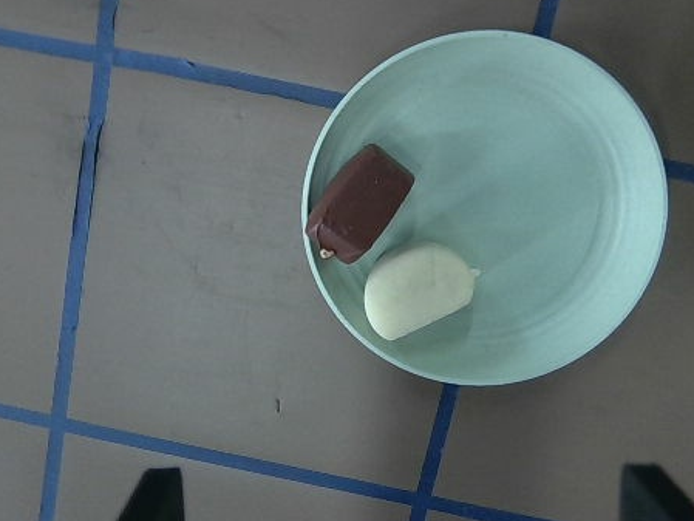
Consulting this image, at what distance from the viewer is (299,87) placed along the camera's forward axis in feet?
1.34

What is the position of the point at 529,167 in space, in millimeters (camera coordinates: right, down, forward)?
(105, -54, 410)

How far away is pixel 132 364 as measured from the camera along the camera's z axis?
458 millimetres

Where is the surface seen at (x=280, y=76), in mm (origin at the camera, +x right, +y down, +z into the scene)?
(-38, -106, 406)

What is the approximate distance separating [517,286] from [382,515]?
0.18 metres

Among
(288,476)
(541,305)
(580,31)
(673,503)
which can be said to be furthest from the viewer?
(288,476)

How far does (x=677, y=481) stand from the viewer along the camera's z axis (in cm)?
45.9

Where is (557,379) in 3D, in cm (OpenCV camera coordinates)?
(13.0, 7.3, 44.6)

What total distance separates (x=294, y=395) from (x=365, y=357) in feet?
0.17

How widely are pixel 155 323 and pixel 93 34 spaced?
6.99 inches

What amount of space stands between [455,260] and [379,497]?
0.18 m

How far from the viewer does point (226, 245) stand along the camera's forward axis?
43.5cm

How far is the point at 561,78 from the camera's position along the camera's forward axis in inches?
15.21

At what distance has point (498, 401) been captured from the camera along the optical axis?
452mm

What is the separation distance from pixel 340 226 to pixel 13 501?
1.008ft

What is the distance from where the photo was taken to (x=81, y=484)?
0.48m

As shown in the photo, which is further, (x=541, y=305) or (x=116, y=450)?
(x=116, y=450)

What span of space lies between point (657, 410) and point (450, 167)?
0.656ft

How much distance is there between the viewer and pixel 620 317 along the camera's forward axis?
406 mm

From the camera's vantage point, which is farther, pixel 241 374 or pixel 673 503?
pixel 241 374

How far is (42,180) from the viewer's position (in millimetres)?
430

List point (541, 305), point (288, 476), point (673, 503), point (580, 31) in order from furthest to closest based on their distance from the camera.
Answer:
point (288, 476)
point (541, 305)
point (580, 31)
point (673, 503)

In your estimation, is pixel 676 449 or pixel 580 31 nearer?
pixel 580 31
